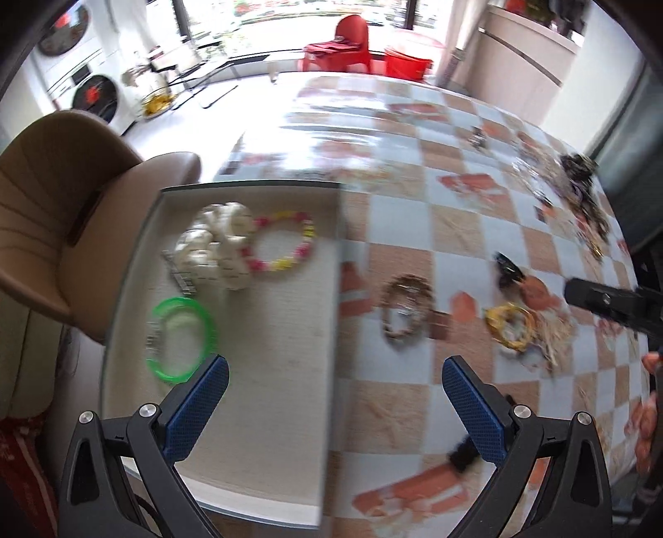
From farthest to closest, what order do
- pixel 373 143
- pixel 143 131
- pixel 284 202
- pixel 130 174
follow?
pixel 143 131
pixel 130 174
pixel 373 143
pixel 284 202

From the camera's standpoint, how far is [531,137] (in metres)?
0.342

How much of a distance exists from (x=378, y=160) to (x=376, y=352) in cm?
23.1

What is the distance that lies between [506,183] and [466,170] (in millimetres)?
67

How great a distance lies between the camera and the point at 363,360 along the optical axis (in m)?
0.202

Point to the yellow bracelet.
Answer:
(510, 327)

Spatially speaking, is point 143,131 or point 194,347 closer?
point 194,347

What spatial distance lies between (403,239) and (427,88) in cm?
38.1

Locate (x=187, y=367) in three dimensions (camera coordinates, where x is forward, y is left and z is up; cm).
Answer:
(18.9, 13.0, -7.5)

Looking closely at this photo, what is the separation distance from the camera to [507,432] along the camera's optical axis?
0.056m

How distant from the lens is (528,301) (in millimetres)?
221

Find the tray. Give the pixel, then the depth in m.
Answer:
[248, 187], 0.236 m

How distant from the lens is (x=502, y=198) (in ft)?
0.904

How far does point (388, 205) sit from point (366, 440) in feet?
0.756

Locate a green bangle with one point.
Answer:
(180,337)

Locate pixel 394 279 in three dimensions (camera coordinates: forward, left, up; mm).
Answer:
(227, -54, 3)

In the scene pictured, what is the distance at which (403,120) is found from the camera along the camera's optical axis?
331mm

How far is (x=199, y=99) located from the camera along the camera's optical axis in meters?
1.407

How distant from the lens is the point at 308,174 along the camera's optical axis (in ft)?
0.923

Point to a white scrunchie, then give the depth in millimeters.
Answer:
[218,243], 181 millimeters

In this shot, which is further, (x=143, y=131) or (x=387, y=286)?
(x=143, y=131)
